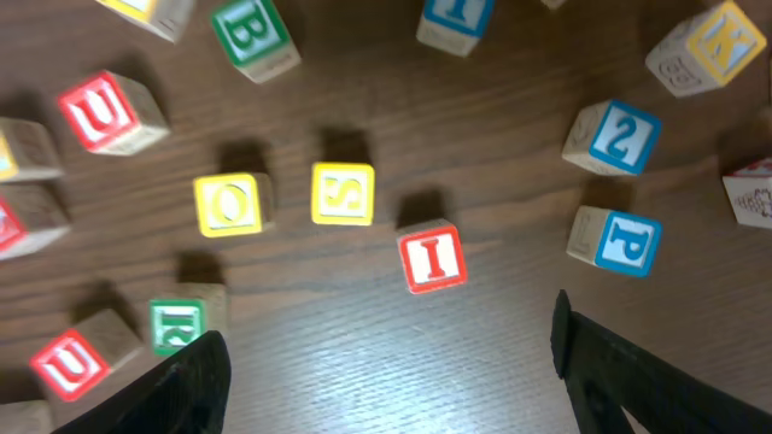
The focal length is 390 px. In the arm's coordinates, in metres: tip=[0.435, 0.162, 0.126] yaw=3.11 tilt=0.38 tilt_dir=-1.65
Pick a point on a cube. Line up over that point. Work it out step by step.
Cube: at (615, 132)
Spot straight below the gripper: (379, 263)
Gap right in the image ≈ 0.119 m
Gap up in the image ≈ 0.073 m
Image right, in the arm's axes = (cos(yaw), sin(yaw)) = (cos(3.11), sin(3.11)) = (-1.000, 0.032)
Image up, in the arm's axes = (-sin(yaw), cos(yaw)) = (-0.032, -1.000)
Move = gap right · image right + gap up · image up = 0.119 · (-1.000, 0.032) + 0.073 · (-0.032, -1.000) = (-0.121, -0.069) m
Goal = tip + move = (0.435, 0.162) + (-0.121, -0.069) = (0.314, 0.093) m
Length of the move = √((-0.121)² + (-0.069)²) = 0.139 m
Already lined up (within 0.02 m)? 0.139 ≥ 0.02, so no
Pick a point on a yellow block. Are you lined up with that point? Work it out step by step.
Yellow block: at (344, 180)
Spot straight below the gripper: (379, 263)
Gap right in the image ≈ -0.018 m
Gap up in the image ≈ 0.047 m
Image right, in the arm's axes = (cos(yaw), sin(yaw)) = (cos(3.11), sin(3.11)) = (-1.000, 0.032)
Image up, in the arm's axes = (-sin(yaw), cos(yaw)) = (-0.032, -1.000)
Move = gap right · image right + gap up · image up = -0.018 · (-1.000, 0.032) + 0.047 · (-0.032, -1.000) = (0.016, -0.048) m
Goal = tip + move = (0.435, 0.162) + (0.016, -0.048) = (0.451, 0.114) m
Length of the move = √(0.016² + (-0.048)²) = 0.051 m
Lined up (within 0.02 m)? 0.051 ≥ 0.02, so no
